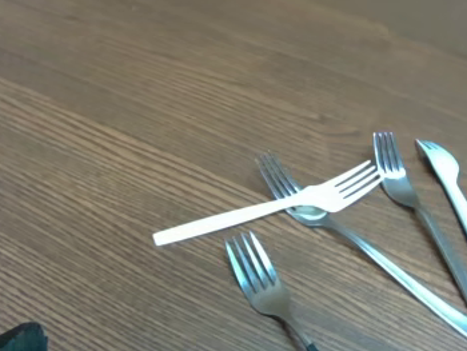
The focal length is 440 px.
Question: how much to nudge the hand left or right for the white fork at [332, 195]
A: left 5.3 centimeters
B: right 5.3 centimeters
Answer: B

Question: Forward gap along the gripper's pointing direction between gripper tips and the metal fork at [262, 284]?
A: 13.9 centimeters
B: 25.0 centimeters
C: 4.3 centimeters
D: 7.7 centimeters
Answer: A

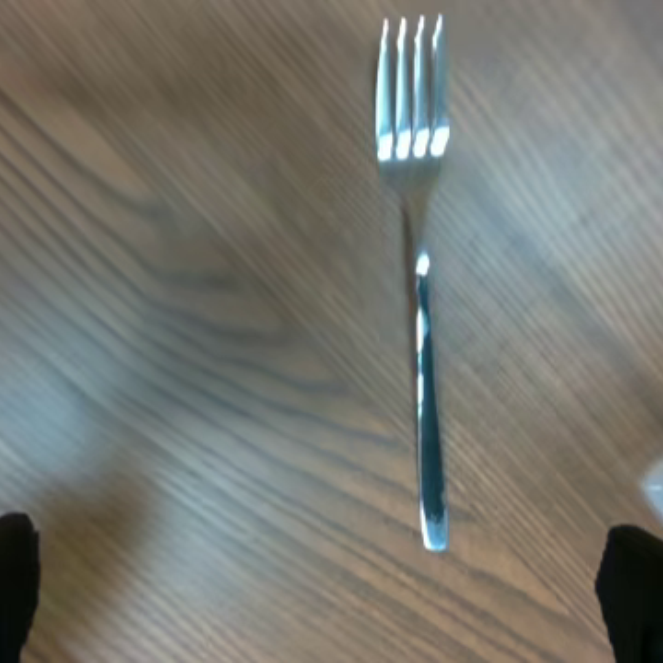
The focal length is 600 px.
Question: how much to nudge the hand left or right for the metal fork
A: right 3.3 centimeters
B: left 3.3 centimeters
Answer: A

Question: Forward gap along the gripper's pointing direction between gripper tips and the metal fork?
A: 15.5 centimeters
B: 24.4 centimeters
Answer: A

